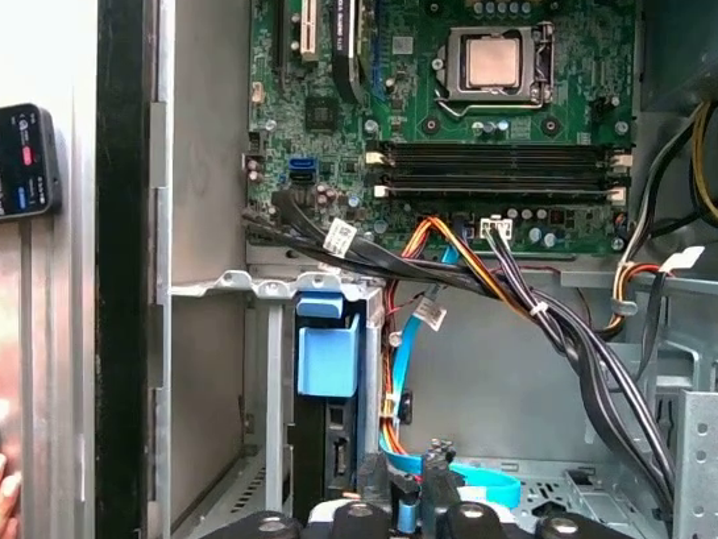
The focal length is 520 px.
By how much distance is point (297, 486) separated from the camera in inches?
8.26

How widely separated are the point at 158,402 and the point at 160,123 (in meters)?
0.105

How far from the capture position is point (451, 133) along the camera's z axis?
0.331 metres

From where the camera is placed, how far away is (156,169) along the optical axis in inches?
7.70

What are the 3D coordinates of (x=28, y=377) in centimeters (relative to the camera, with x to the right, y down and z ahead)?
(-24.5, 8.0, 38.9)

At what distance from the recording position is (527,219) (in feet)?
1.063

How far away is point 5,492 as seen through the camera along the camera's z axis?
389 millimetres

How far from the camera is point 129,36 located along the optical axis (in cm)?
19.0

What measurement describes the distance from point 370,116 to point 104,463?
0.244 m

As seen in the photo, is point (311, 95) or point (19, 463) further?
point (19, 463)

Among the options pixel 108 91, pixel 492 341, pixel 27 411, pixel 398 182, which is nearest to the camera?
pixel 108 91

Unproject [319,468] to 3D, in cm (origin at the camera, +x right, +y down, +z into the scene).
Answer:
(-1.6, 8.0, 20.8)

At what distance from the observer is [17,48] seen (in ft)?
1.250

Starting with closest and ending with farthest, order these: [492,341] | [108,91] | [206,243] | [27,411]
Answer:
[108,91]
[206,243]
[492,341]
[27,411]

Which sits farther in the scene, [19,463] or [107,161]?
[19,463]

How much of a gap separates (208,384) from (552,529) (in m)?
0.229

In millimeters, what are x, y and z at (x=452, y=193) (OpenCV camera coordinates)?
(56, -45, 308)

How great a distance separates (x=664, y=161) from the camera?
0.308m

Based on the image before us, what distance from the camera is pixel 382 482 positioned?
14.2cm

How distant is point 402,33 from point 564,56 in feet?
0.338

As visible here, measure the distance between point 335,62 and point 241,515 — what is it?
0.761ft

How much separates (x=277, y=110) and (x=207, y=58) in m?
0.068

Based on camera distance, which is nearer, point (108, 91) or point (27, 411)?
point (108, 91)
